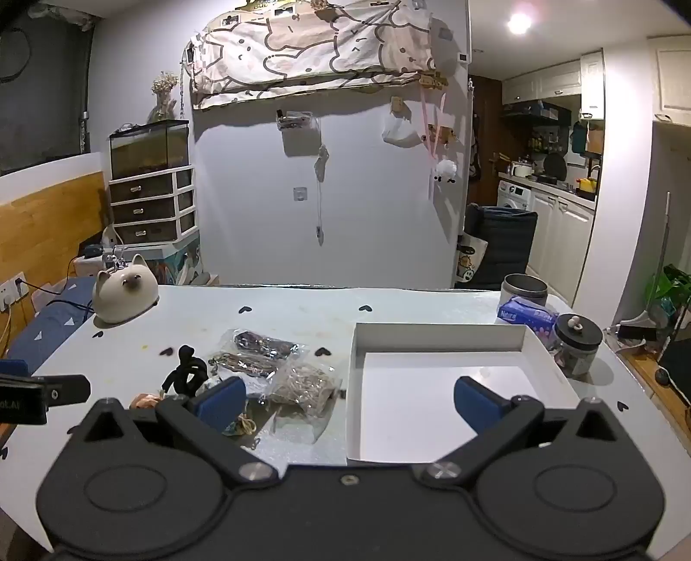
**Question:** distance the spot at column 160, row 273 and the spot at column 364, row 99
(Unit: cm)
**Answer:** Best guess: 102.9 cm.

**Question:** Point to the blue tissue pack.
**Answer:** column 524, row 315

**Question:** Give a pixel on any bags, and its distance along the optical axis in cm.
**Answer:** column 263, row 350, 49.6 cm

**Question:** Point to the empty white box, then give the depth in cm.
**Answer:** column 435, row 337, 51.2 cm

